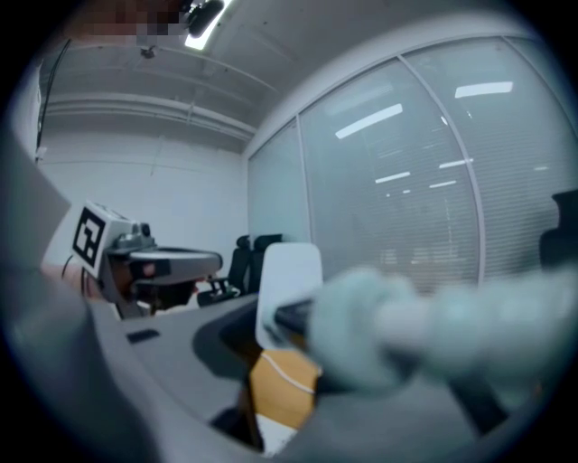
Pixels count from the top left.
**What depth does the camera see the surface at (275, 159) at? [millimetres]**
1452 mm

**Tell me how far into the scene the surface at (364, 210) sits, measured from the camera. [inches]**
30.6 in

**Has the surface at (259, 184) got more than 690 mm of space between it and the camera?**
yes

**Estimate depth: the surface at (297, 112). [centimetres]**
116.1 cm

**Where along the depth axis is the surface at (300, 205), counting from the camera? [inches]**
46.5 in

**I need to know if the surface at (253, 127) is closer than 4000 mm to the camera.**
yes

